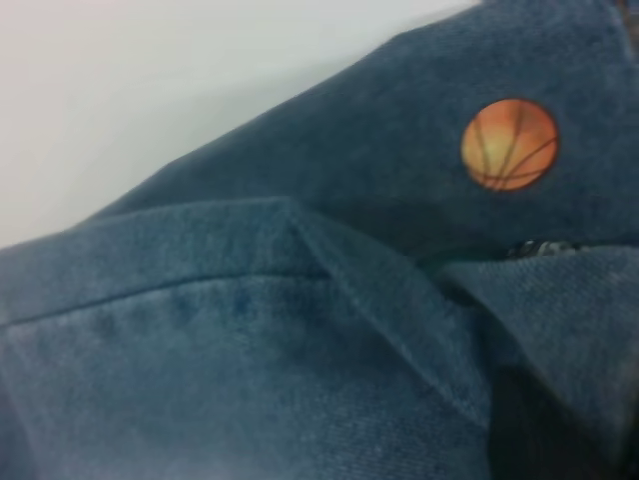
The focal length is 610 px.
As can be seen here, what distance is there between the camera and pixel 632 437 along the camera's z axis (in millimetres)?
103

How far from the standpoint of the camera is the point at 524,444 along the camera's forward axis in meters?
0.10

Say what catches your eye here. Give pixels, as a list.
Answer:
- orange basketball (509, 142)

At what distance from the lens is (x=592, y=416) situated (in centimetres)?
11.5

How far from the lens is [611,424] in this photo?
10.9 centimetres

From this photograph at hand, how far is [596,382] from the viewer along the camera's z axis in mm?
117
